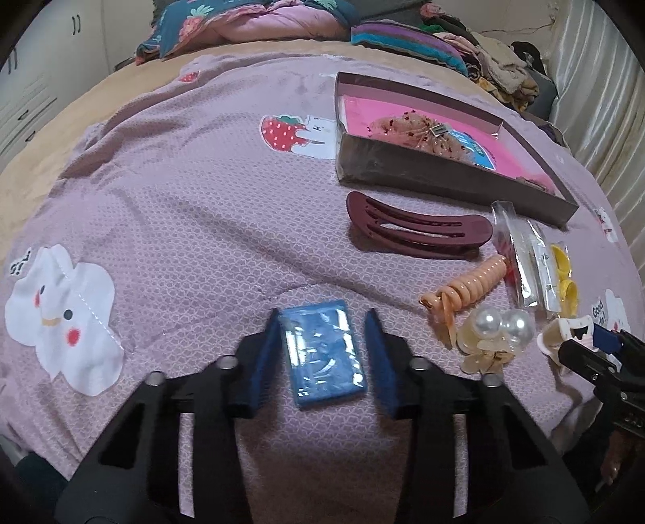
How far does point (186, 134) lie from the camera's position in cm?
21.2

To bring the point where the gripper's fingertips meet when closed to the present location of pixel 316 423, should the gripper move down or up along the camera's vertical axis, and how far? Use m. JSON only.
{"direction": "down", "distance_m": 0.039}

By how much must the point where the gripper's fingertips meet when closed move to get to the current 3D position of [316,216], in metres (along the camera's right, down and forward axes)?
(-0.004, -0.061, 0.028)

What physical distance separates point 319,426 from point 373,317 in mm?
56

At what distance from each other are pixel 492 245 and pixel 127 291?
26.0cm

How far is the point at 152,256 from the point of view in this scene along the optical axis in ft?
0.422

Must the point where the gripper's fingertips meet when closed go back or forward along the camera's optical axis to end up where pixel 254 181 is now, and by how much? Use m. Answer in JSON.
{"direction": "forward", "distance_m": 0.044}

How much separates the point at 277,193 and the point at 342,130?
0.212ft

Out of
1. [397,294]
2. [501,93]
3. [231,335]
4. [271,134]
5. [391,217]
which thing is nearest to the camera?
[231,335]

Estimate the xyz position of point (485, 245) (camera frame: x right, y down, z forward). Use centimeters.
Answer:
(12.6, -0.9, 16.2)

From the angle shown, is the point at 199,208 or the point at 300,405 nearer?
the point at 300,405

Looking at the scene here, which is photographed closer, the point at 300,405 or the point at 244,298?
the point at 300,405

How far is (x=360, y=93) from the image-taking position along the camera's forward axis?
306mm

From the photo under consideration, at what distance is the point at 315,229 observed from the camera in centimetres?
15.1

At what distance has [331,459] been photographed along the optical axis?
83 millimetres

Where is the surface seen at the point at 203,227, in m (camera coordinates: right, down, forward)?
(-0.074, -0.018, 0.142)

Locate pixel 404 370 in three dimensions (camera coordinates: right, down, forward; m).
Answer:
(0.028, 0.039, 0.075)

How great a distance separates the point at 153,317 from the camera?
111 millimetres

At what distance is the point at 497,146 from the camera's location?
29.2 cm

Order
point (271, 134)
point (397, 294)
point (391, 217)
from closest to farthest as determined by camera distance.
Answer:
point (397, 294)
point (391, 217)
point (271, 134)

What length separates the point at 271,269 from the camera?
0.433 ft

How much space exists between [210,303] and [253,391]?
0.065m

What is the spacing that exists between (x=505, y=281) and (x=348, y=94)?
0.318 m

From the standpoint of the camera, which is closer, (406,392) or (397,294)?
(406,392)

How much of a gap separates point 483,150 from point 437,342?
0.927 feet

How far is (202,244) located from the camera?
13.6 centimetres

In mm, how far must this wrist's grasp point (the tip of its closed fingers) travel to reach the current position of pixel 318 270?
28
